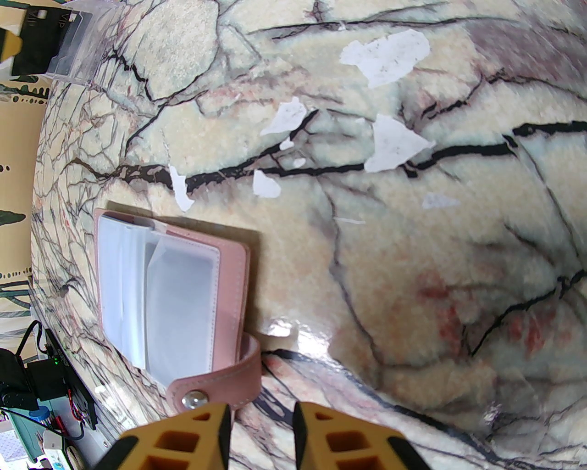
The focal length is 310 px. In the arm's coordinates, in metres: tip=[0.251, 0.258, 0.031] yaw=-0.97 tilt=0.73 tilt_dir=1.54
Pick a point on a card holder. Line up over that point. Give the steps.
Card holder: pixel (172, 286)
Going straight down, the gripper lands at: (318, 354)
Error right in the image ≈ -0.077 m
Error up in the image ≈ 0.020 m
Image right, in the arm's axes = (cos(yaw), sin(yaw)) = (cos(-0.97), sin(-0.97)) = (0.565, -0.825)
Image up, in the arm's axes = (-sin(yaw), cos(yaw)) = (0.825, 0.565)
Move = error right × image right + error up × image up = -0.077 × (0.565, -0.825) + 0.020 × (0.825, 0.565) = (-0.027, 0.075) m
Goal = tip + move = (0.251, 0.258) + (-0.027, 0.075) = (0.224, 0.333) m
Distance to move = √((-0.027)² + 0.075²) = 0.080 m
Lined up before moving (within 0.02 m)? 0.080 ≥ 0.02, so no
